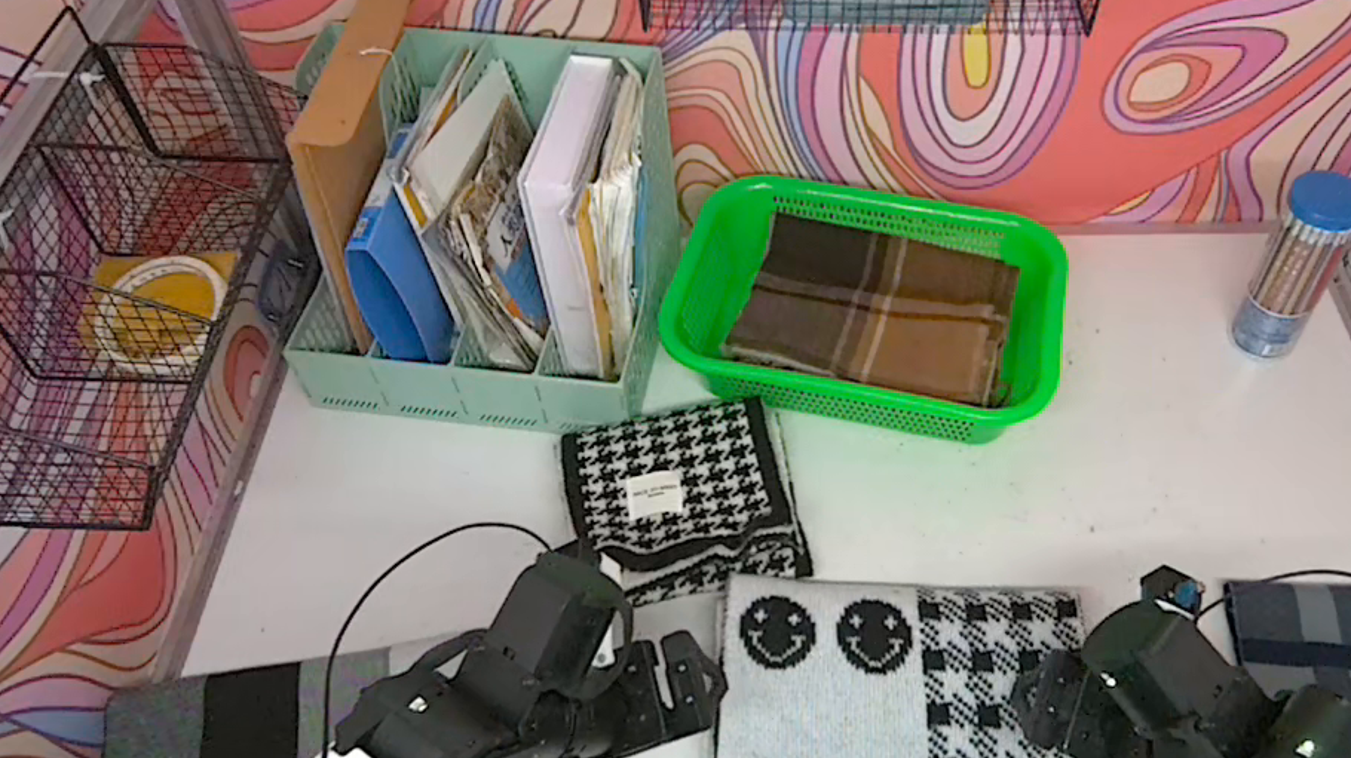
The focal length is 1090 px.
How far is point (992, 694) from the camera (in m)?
0.847
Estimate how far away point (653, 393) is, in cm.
109.1
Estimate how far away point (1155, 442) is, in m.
1.058
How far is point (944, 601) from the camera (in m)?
0.903
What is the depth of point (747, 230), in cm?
113.9
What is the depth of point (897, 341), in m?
1.077
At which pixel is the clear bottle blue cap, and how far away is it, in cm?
(1327, 208), 98.1 cm
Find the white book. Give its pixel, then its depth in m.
(582, 171), 0.906 m
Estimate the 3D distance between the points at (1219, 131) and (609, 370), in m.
0.692
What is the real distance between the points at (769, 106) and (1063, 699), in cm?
66.6
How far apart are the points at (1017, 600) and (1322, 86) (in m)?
0.641
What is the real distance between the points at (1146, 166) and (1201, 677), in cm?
71.3
